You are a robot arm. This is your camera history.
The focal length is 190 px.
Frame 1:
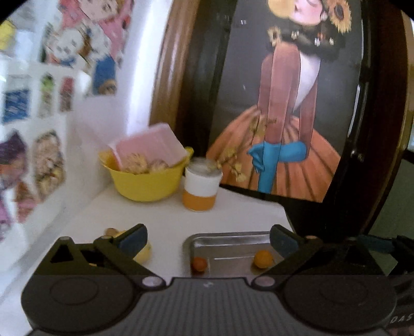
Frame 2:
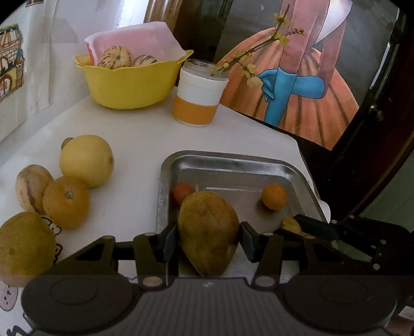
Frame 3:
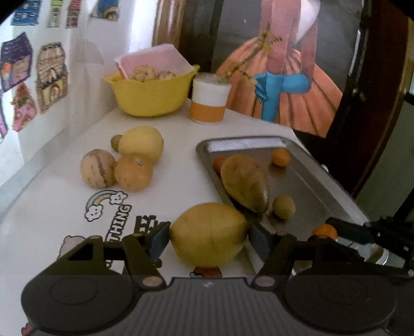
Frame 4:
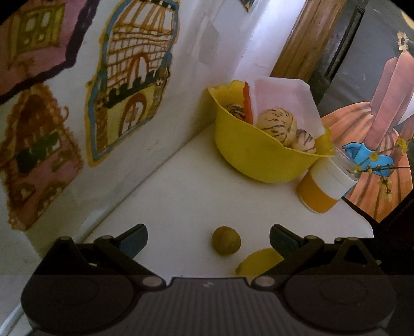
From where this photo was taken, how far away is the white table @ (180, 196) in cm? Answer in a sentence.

The distance between the camera and the white table @ (180, 196) comes out to 21.9 centimeters.

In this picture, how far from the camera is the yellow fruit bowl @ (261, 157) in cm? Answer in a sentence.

From the look of it, the yellow fruit bowl @ (261, 157) is 23.4 centimeters from the camera.

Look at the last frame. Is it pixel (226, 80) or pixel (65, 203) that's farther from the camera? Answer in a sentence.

Between pixel (226, 80) and pixel (65, 203), the greater distance from the camera belongs to pixel (226, 80).

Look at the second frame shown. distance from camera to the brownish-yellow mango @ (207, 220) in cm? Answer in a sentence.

The picture puts the brownish-yellow mango @ (207, 220) at a depth of 12.9 centimeters.

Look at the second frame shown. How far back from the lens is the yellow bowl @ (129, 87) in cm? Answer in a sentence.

The distance between the camera and the yellow bowl @ (129, 87) comes out to 25.1 centimeters.

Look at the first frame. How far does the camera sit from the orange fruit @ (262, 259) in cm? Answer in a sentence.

Seen from the camera, the orange fruit @ (262, 259) lies at a depth of 29.4 centimeters.

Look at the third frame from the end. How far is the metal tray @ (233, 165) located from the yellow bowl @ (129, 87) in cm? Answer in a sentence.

The real-world distance between the metal tray @ (233, 165) and the yellow bowl @ (129, 87) is approximately 19.6 centimeters.

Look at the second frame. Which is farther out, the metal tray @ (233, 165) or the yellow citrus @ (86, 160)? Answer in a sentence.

In terms of distance to the camera, between the metal tray @ (233, 165) and the yellow citrus @ (86, 160) the larger belongs to the metal tray.

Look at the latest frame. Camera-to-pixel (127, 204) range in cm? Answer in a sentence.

The camera sees pixel (127, 204) at a depth of 18.1 centimeters.

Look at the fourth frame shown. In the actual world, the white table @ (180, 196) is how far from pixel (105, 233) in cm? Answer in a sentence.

Taking depth into account, the white table @ (180, 196) and pixel (105, 233) are 9.6 centimeters apart.

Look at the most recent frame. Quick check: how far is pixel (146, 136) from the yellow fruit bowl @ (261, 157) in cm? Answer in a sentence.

Pixel (146, 136) and the yellow fruit bowl @ (261, 157) are 14.4 centimeters apart.

